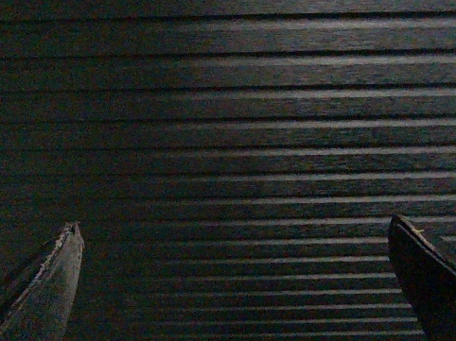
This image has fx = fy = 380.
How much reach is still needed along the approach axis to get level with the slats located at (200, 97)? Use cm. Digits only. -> 15.7
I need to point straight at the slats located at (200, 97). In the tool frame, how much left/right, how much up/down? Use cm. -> left by 0.7, down by 3.2
